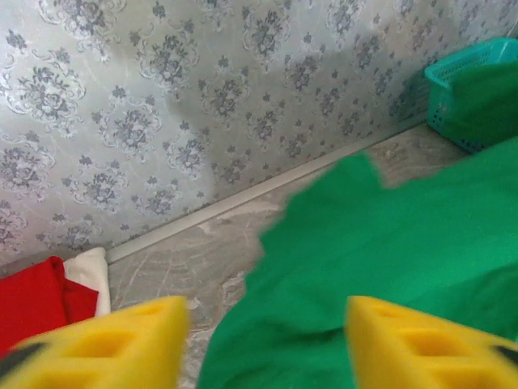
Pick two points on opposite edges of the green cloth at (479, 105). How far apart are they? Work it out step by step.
Physical size ≈ 11.9 cm
Endpoints: (479, 66), (479, 142)
Size in the image = 142 - 66 = 76 px
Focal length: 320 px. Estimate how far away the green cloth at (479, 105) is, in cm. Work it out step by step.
Distance = focal length * physical size / size in the image = 320 * 11.9 / 76 = 50.1 cm
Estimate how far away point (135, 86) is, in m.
0.318
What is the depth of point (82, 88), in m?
0.294
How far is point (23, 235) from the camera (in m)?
0.366
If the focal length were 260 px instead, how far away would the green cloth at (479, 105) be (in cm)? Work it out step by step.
Distance = focal length * physical size / size in the image = 260 * 11.9 / 76 = 40.7 cm
